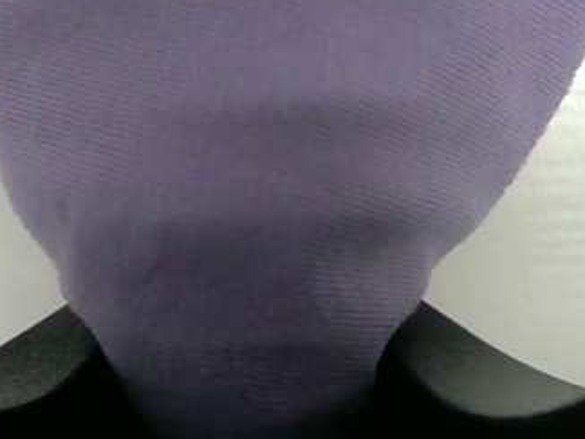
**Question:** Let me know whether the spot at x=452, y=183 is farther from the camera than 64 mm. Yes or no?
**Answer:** Yes

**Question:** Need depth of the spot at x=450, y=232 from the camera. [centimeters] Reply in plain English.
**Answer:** Seen from the camera, the spot at x=450, y=232 lies at a depth of 8.4 cm.

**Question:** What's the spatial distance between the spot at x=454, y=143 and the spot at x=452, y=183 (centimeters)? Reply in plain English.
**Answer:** As the crow flies, the spot at x=454, y=143 to the spot at x=452, y=183 is 0.5 cm.

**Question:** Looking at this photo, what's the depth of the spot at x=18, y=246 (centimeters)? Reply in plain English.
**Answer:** The estimated depth of the spot at x=18, y=246 from the camera is 17.8 cm.

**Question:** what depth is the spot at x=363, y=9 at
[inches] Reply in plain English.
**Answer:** The range from the camera to the spot at x=363, y=9 is 2.9 in.

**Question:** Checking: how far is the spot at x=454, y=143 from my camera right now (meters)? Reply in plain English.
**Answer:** The camera is separated from the spot at x=454, y=143 by 0.080 m.

